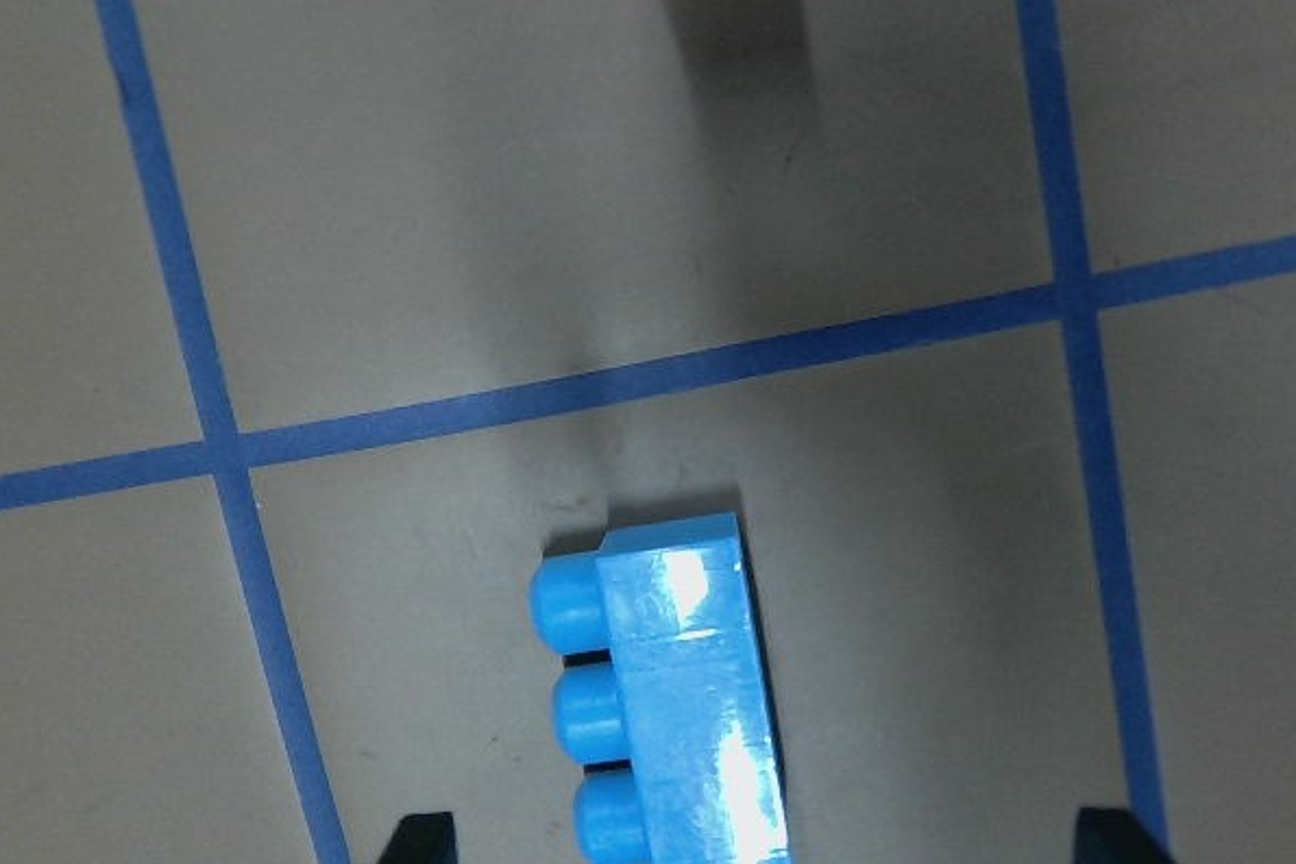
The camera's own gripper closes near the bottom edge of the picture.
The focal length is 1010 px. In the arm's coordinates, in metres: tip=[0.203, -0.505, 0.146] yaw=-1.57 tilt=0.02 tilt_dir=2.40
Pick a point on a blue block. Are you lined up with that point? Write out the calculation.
Blue block: pixel (676, 721)
Where the gripper would land: (749, 642)
Error right in the image ≈ -0.019 m
Error up in the image ≈ -0.021 m
Image right, in the arm's axes = (cos(yaw), sin(yaw)) = (cos(-1.57), sin(-1.57)) = (0.001, -1.000)
Image up, in the arm's axes = (-sin(yaw), cos(yaw)) = (1.000, 0.001)
Move = error right × image right + error up × image up = -0.019 × (0.001, -1.000) + (-0.021) × (1.000, 0.001) = (-0.021, 0.019) m
New position = tip + move = (0.203, -0.505) + (-0.021, 0.019) = (0.182, -0.486) m
Distance to move = √((-0.021)² + 0.019²) = 0.028 m
Lined up (within 0.02 m)? 0.028 ≥ 0.02, so no
